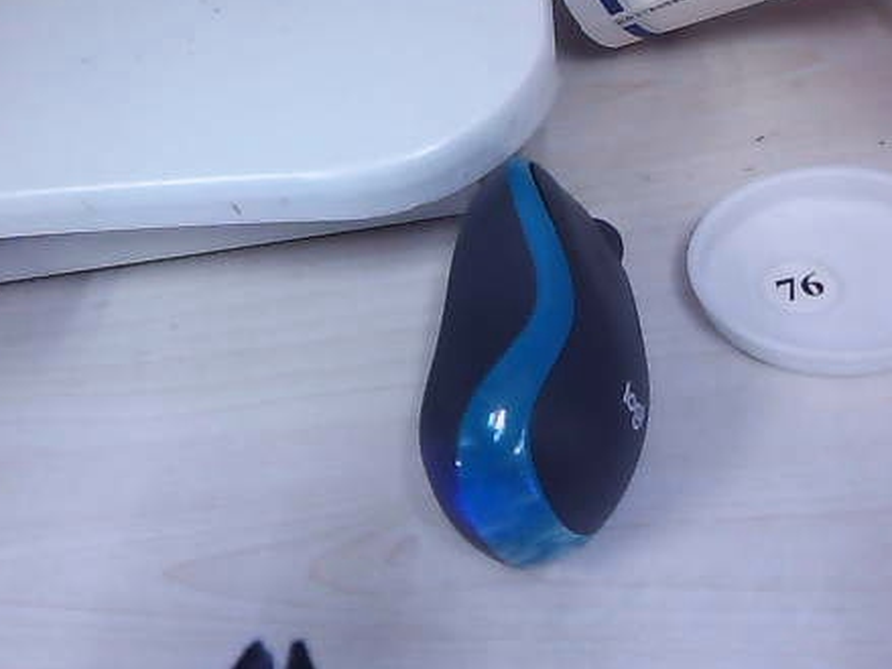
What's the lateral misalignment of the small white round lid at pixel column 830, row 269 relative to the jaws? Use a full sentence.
The side-to-side move that centers the gripper on the small white round lid at pixel column 830, row 269 is 4.9 in to the right.

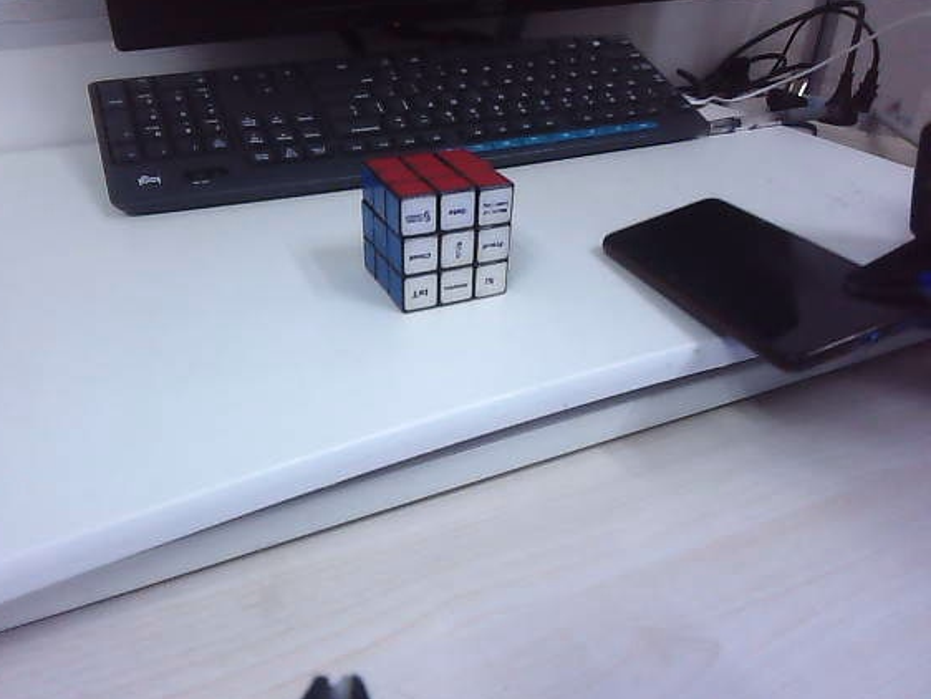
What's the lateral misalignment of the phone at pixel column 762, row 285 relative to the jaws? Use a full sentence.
The side-to-side move that centers the gripper on the phone at pixel column 762, row 285 is 6.6 in to the right.

